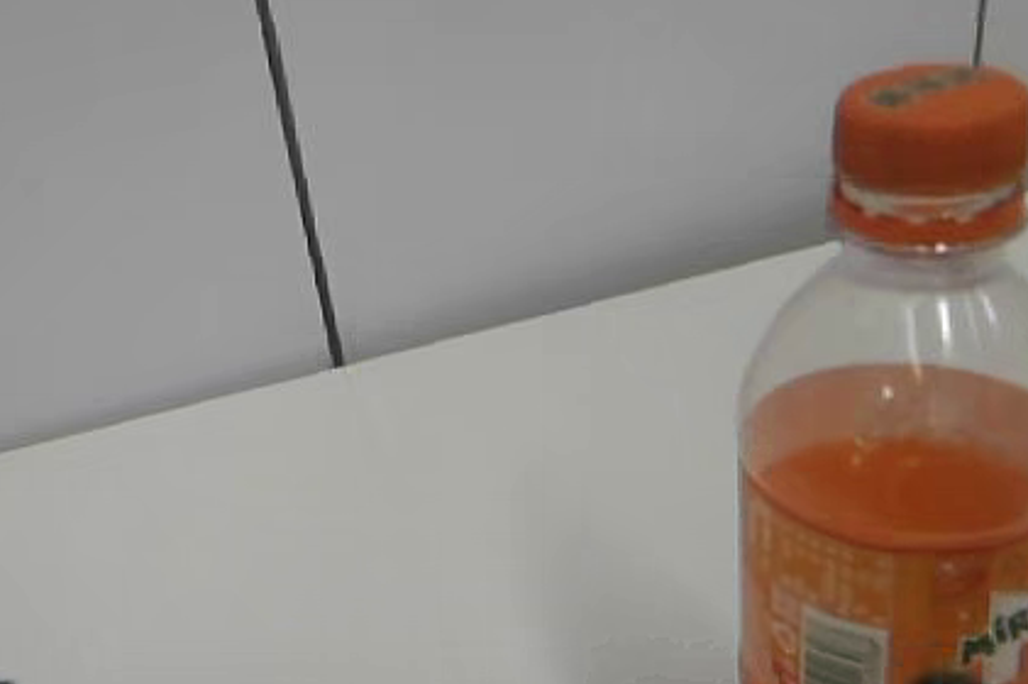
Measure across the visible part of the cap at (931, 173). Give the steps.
Real size ≈ 3.1 cm
Edges: (930, 241), (935, 63)
Apparent size = √((935 - 930)² + (241 - 63)²) = 178 px
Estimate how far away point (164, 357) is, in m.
0.610
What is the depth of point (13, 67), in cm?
52.5
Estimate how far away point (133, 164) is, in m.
0.558
